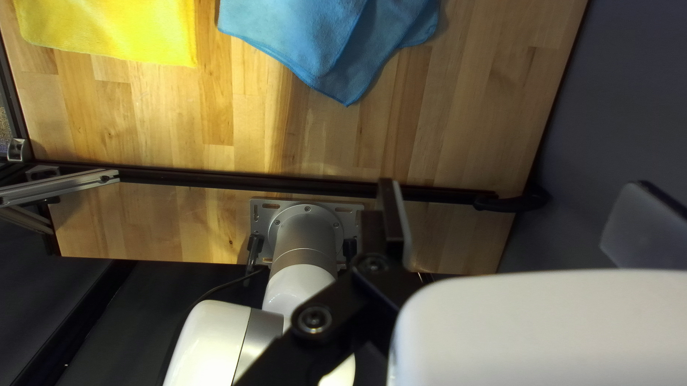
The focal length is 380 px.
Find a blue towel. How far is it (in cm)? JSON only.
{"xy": [332, 38], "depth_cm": 49.2}
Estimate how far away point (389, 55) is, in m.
0.523
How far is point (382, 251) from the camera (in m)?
0.107
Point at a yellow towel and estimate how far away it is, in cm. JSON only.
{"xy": [132, 30], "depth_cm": 48.9}
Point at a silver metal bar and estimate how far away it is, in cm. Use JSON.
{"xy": [20, 193], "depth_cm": 47.3}
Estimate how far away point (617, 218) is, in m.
0.139
